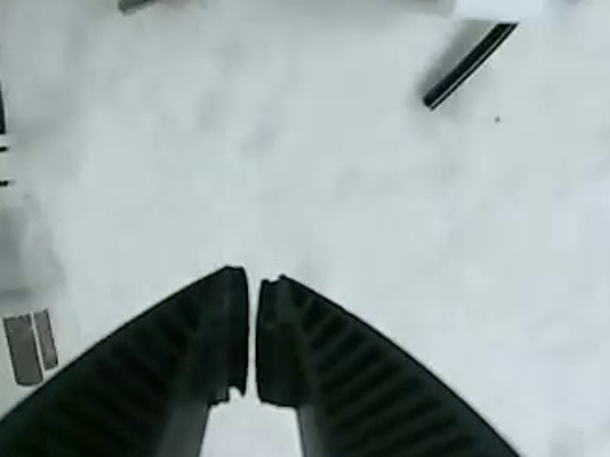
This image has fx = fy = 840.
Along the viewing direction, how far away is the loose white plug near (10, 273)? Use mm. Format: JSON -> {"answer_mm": 188}
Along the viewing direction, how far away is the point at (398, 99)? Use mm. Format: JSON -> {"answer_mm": 181}
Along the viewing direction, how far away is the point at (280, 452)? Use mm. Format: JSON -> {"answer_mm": 205}
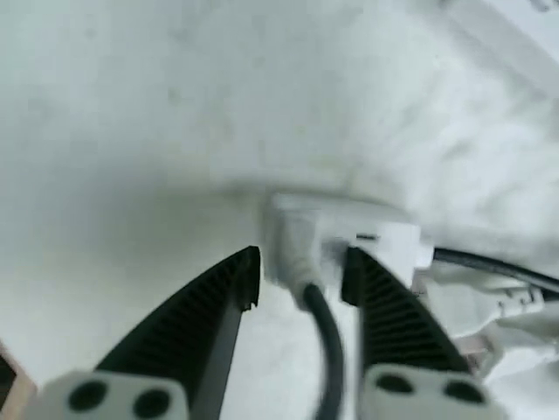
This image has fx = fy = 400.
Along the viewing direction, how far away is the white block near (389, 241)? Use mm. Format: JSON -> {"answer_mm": 129}
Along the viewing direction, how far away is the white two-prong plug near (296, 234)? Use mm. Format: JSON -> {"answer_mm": 121}
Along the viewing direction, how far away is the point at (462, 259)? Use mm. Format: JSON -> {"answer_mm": 131}
